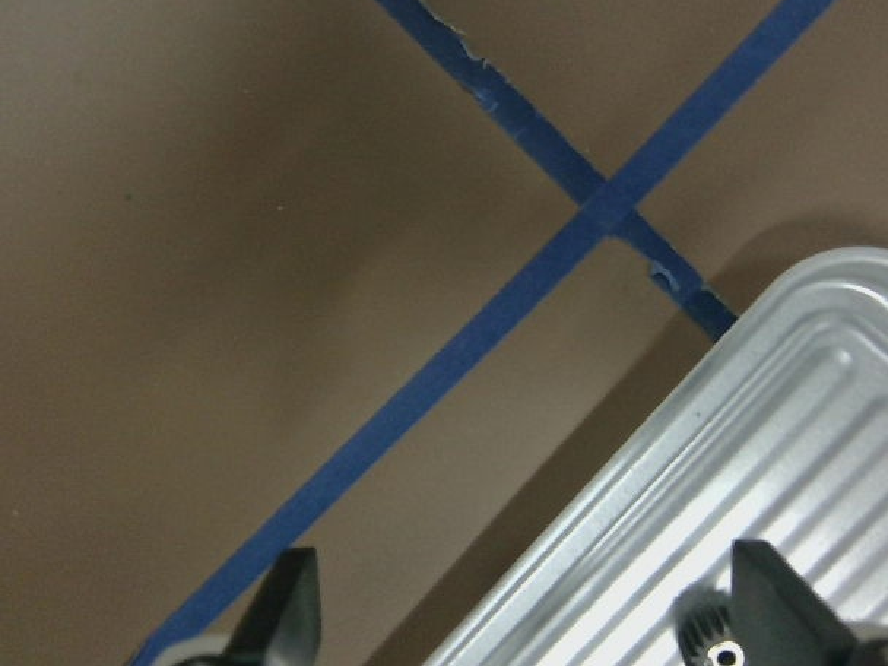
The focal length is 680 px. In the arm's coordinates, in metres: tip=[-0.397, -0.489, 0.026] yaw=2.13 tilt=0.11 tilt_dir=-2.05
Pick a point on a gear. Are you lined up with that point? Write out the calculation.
Gear: at (713, 634)
Going straight down, the gripper lands at: (519, 524)
Offset right in the picture ≈ 0.050 m
Offset up in the picture ≈ -0.028 m
Picture right, in the arm's axes = (cos(yaw), sin(yaw)) = (cos(2.13), sin(2.13)) = (-0.531, 0.848)
Picture up, in the arm's axes = (-sin(yaw), cos(yaw)) = (-0.848, -0.531)
Move = offset right · picture right + offset up · picture up = 0.050 · (-0.531, 0.848) + (-0.028) · (-0.848, -0.531) = (-0.003, 0.057) m
Goal = tip + move = (-0.397, -0.489) + (-0.003, 0.057) = (-0.400, -0.432) m
Distance to move = √((-0.003)² + 0.057²) = 0.057 m
Lined up (within 0.02 m)? 0.057 ≥ 0.02, so no
